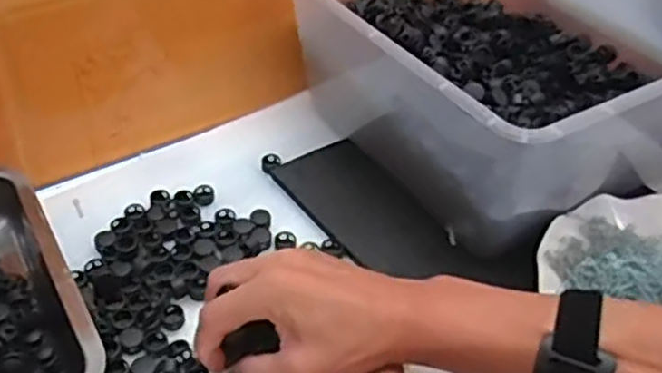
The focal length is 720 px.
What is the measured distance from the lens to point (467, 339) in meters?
0.405

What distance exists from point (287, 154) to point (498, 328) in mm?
300

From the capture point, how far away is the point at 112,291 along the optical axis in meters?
0.515

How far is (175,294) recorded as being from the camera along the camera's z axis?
1.701 ft

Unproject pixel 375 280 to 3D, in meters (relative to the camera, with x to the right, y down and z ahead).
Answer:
(0.026, 0.056, 0.442)

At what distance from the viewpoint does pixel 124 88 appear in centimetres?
60.8

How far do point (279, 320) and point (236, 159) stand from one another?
25.2 cm

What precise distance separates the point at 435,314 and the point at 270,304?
0.306 ft

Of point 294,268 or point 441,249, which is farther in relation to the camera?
point 441,249

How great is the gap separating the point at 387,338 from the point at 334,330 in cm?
3.0

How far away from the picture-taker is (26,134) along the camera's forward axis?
0.581 metres

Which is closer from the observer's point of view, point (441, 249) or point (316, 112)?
point (441, 249)

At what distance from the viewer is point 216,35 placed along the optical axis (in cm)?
63.2

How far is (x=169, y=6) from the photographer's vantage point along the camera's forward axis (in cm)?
58.7

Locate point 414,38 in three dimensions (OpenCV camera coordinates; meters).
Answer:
(0.068, -0.122, 0.599)

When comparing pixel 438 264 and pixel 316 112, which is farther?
pixel 316 112

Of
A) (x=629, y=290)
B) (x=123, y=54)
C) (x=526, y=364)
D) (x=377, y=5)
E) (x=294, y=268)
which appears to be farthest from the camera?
(x=377, y=5)

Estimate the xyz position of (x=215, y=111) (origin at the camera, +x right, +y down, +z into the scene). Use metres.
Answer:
(-0.110, -0.071, 0.676)

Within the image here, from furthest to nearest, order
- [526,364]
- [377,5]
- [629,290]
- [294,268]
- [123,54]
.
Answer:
1. [377,5]
2. [123,54]
3. [629,290]
4. [294,268]
5. [526,364]

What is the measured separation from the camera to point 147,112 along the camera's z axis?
63.3 centimetres

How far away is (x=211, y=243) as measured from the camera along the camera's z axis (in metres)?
0.558

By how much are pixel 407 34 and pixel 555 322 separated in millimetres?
289

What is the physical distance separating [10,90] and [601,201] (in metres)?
0.463
